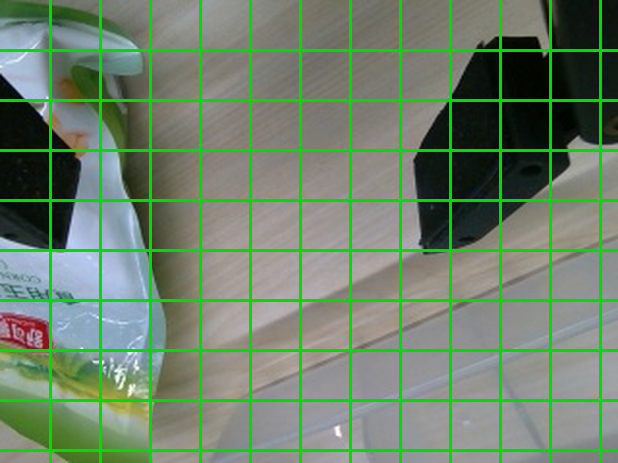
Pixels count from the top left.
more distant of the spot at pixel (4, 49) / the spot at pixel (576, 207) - the spot at pixel (576, 207)
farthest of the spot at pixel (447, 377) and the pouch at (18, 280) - the pouch at (18, 280)
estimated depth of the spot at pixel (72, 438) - 7.6 inches
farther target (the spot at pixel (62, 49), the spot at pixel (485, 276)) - the spot at pixel (485, 276)
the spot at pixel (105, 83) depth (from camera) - 6.1 inches
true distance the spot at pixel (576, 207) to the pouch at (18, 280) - 9.2 inches
